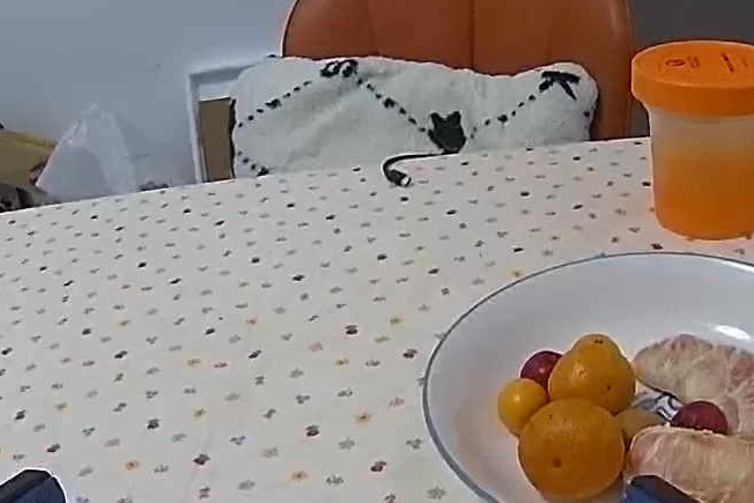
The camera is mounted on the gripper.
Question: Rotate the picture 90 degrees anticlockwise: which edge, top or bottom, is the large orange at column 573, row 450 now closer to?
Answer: Top.

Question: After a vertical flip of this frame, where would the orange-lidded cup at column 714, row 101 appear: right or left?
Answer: Right.

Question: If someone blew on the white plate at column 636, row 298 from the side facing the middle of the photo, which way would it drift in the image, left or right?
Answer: Right.

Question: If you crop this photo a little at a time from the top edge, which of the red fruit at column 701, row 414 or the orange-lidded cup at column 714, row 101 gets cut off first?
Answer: The orange-lidded cup.

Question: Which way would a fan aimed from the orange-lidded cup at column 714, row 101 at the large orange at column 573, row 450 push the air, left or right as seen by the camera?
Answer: Left.

